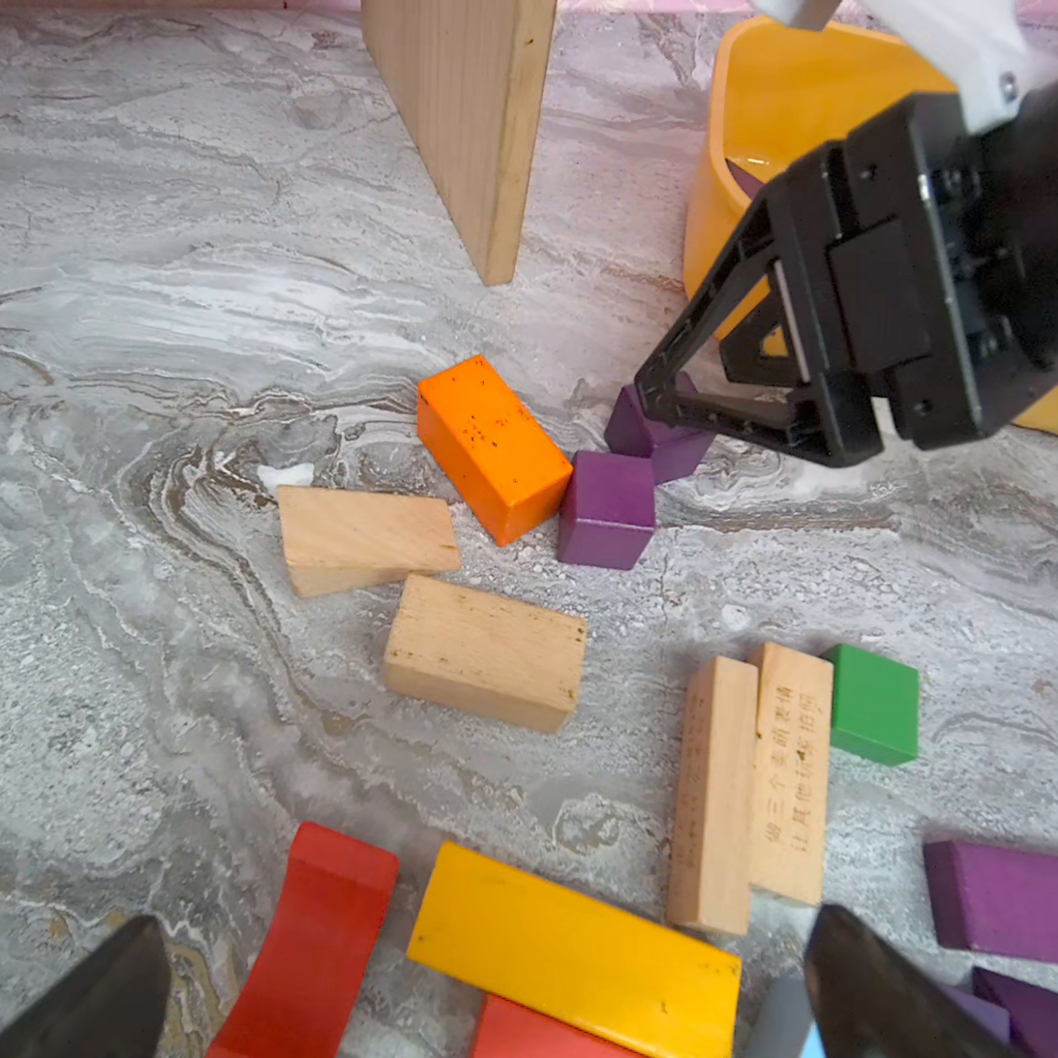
Question: For a narrow frame that holds only half the photo, right or left, which half should go in so the part of the storage bin at (766, 99) is included?
Answer: Right.

Question: Starting your eye at the purple brick at (679, 452) in the image and moving it to the orange block at (495, 447), does your gaze move right or left?
Answer: Left.

